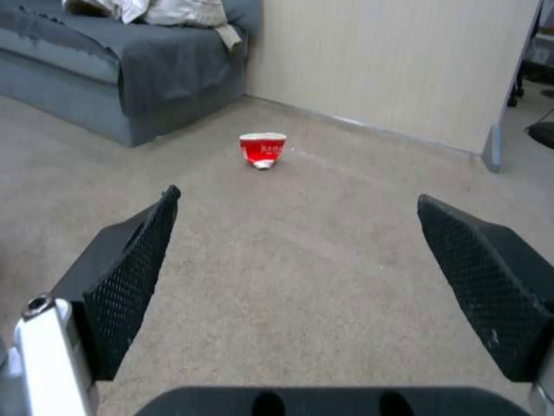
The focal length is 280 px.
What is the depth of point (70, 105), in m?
1.12
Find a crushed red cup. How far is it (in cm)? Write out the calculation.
Pixel: (262, 148)
Endpoints: (242, 150), (281, 150)
Size in pixels = 281 - 242 = 39 px
Actual size ≈ 13.6 cm
Distance = focal length · actual size / size in pixels = 280 · 13.6 / 39 = 97.6 cm
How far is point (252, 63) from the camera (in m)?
1.53
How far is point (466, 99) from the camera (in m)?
1.15
